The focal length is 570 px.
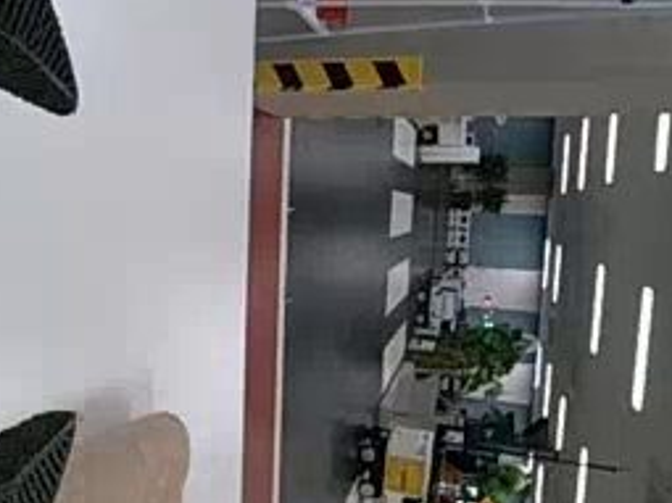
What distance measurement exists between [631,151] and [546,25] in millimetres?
6120

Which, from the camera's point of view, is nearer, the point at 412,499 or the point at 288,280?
the point at 288,280

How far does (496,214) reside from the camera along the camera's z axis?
13576mm

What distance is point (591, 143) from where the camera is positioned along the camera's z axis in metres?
9.718

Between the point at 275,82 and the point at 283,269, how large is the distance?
1.304 metres

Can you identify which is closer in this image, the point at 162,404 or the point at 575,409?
the point at 162,404

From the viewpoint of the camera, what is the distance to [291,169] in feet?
10.827

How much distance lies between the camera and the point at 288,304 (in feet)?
11.187

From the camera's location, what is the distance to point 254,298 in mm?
2862

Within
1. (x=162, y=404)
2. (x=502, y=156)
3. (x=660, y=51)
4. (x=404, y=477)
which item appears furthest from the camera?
(x=502, y=156)

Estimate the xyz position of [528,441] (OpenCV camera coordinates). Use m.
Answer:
(2.145, 2.131, 6.463)

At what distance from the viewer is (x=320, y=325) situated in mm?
4131

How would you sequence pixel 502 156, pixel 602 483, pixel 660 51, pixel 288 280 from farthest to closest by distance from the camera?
pixel 502 156
pixel 602 483
pixel 288 280
pixel 660 51

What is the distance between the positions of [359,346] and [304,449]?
1.695 m

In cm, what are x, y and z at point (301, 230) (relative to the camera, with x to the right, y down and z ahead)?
(-21.9, -13.0, 355.0)

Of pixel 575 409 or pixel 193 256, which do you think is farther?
pixel 575 409

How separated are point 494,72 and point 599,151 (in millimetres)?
8005

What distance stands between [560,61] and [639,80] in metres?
0.290

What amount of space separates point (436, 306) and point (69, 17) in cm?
959.7

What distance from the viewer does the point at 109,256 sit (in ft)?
1.219

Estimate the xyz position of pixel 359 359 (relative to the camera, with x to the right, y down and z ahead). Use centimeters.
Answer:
(21.9, 104.5, 552.1)

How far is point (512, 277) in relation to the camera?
1349.8 centimetres

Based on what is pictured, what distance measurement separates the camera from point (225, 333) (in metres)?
0.539
